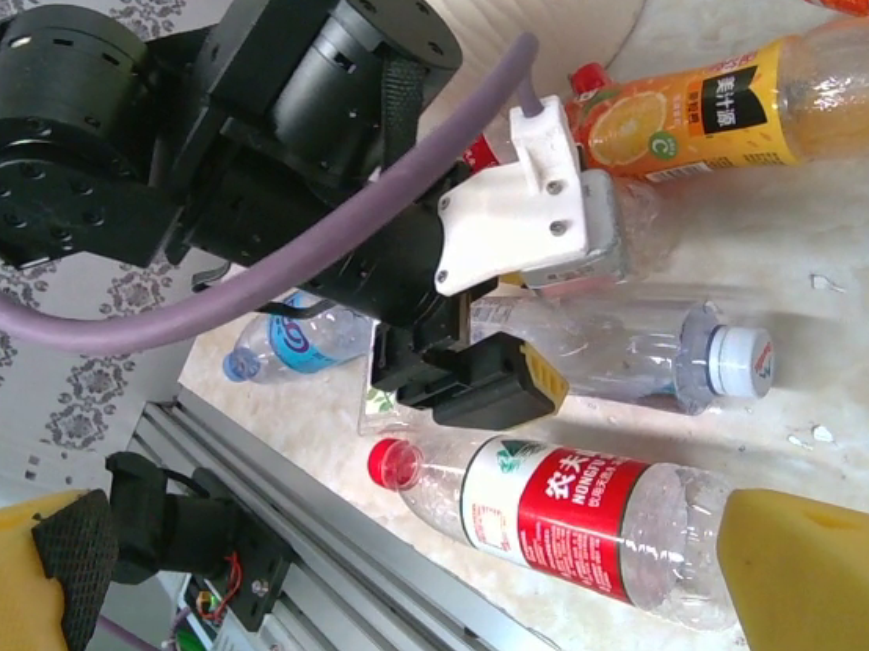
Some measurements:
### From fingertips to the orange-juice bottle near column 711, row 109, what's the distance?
28.4 cm

